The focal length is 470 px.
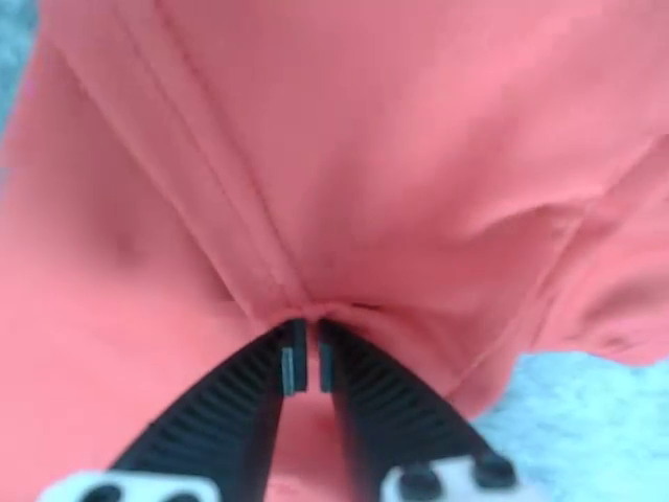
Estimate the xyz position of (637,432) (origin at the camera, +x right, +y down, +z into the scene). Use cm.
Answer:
(11.8, 7.0, 18.2)

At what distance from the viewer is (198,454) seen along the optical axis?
83 millimetres

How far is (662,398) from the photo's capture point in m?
0.172

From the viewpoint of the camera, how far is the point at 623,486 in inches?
7.98

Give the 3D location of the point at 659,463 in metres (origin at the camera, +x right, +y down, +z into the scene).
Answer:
(0.137, 0.089, 0.196)

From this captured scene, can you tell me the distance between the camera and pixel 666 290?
0.127 metres

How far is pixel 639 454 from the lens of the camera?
0.625 ft

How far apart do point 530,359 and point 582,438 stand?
0.198 ft

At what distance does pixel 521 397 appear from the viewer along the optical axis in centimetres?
16.4

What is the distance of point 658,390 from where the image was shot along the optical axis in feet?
0.556

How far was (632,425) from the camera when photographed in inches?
7.06

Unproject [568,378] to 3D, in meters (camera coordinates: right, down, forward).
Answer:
(0.080, 0.043, 0.161)

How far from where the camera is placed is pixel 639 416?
17.7cm

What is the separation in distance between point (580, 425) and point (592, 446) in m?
0.016
